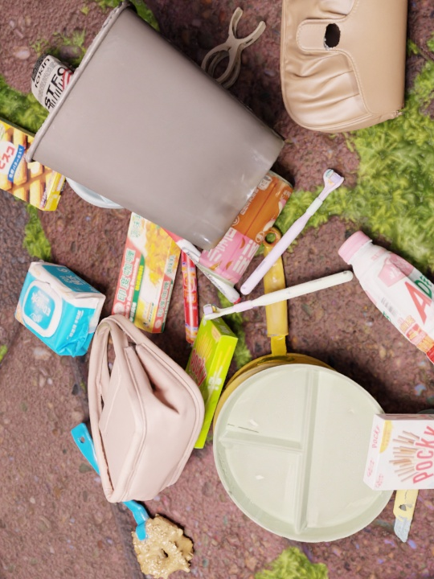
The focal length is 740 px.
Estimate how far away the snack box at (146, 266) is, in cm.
98.5
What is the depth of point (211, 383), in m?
0.944
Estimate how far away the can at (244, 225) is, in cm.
91.6
